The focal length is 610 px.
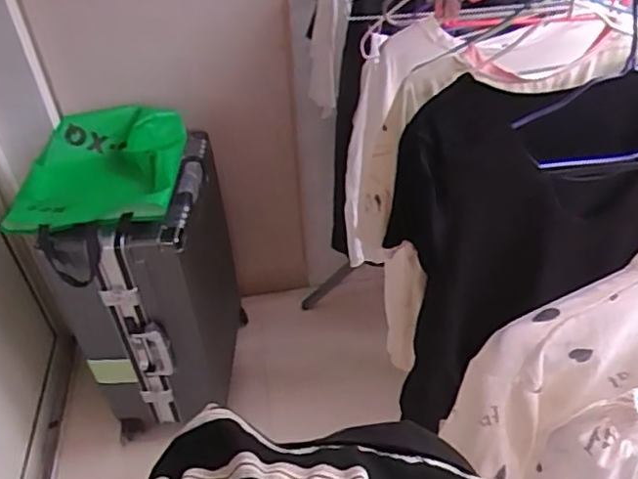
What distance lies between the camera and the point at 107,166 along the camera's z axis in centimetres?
121.8

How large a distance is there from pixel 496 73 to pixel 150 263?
0.702m

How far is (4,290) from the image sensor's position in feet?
4.491

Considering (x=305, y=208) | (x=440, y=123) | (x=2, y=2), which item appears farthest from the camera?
(x=305, y=208)

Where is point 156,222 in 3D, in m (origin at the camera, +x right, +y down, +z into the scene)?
(-0.286, -0.030, 1.092)

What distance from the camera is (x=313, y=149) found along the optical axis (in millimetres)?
1410

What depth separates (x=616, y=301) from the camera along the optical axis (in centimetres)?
49.7

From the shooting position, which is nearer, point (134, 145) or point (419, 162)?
point (419, 162)

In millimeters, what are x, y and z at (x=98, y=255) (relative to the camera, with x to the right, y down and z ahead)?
(-397, 29, 1119)

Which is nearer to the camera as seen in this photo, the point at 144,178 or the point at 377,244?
the point at 377,244

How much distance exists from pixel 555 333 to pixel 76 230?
863 millimetres

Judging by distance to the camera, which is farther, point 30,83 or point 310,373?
point 310,373

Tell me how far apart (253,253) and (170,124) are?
70.8 centimetres

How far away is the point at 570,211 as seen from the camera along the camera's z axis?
71.8 cm

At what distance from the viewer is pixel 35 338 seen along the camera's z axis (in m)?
1.487

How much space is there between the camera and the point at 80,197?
128.3 centimetres

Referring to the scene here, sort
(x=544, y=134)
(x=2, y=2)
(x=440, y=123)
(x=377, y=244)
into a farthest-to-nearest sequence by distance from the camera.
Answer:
(x=2, y=2) → (x=377, y=244) → (x=544, y=134) → (x=440, y=123)

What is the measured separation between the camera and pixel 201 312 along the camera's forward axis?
158.2cm

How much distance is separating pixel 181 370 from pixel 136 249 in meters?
0.365

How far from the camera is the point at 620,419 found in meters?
0.412

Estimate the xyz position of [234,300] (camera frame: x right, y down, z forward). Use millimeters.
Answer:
(-218, 159, 1601)

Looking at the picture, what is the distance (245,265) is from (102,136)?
2.383ft

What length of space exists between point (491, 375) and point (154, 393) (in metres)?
1.014
